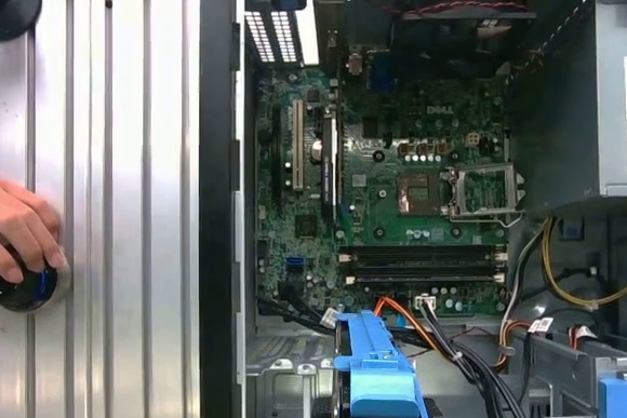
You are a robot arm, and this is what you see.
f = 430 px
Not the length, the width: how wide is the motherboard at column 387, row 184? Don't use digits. Twenty-four centimetres.
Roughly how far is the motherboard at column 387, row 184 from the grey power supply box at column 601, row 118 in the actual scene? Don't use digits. Nineteen centimetres.
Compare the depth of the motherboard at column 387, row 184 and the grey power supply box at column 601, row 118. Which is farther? The motherboard.
